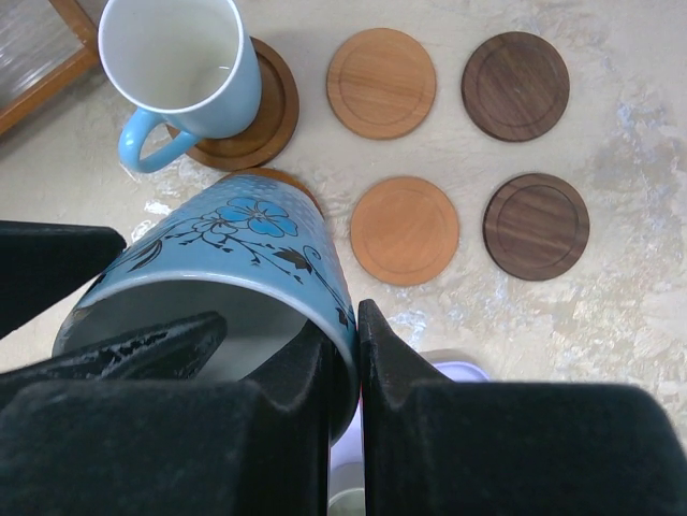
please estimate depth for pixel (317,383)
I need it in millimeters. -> 83
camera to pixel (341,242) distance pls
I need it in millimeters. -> 354
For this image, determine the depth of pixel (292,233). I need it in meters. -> 0.126
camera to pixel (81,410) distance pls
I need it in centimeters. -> 3.3
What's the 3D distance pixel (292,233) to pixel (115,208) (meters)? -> 0.288
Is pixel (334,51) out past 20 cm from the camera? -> Yes
